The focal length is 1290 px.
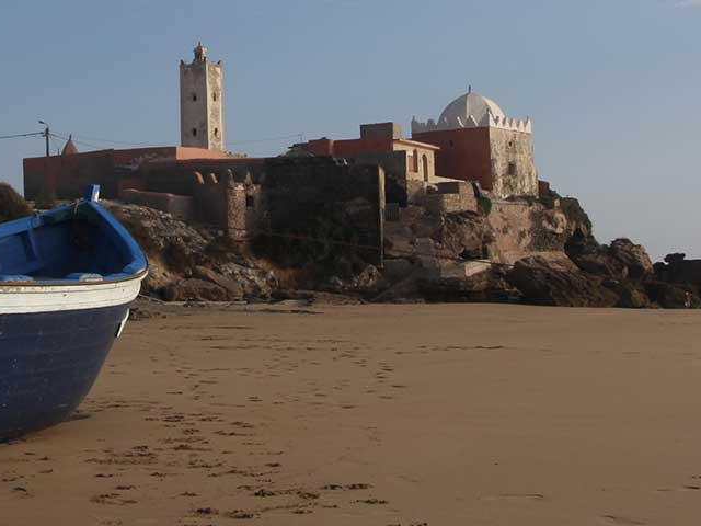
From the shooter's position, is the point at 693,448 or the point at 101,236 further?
the point at 101,236

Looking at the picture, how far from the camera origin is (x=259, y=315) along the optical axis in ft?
60.5

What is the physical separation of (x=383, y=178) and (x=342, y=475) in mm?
28648

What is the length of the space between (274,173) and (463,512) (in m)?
29.4

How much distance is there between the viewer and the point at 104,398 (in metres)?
8.38

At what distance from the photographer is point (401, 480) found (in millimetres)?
5186

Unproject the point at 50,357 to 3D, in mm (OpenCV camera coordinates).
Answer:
(-1478, 467, 6266)

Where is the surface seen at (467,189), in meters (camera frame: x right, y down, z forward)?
(3.14, -2.01, 35.37)

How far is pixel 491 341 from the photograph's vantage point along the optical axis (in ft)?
45.9

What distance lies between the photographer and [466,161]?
141ft

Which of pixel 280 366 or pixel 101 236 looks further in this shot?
pixel 280 366

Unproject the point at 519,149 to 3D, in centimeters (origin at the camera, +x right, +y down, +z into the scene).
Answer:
(566, -382, 4402)

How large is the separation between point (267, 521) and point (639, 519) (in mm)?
1253

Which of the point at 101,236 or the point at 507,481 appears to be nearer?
the point at 507,481

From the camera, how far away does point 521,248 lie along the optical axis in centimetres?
3735

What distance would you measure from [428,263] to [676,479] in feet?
84.8

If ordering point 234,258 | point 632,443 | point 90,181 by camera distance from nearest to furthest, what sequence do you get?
point 632,443
point 234,258
point 90,181

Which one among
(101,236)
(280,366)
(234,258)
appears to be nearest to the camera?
(101,236)

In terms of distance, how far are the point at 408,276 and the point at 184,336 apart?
52.5 ft

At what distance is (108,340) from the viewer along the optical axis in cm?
724

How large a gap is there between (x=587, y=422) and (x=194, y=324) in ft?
30.9

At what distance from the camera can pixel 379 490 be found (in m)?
4.98

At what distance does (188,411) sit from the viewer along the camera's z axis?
7536 millimetres
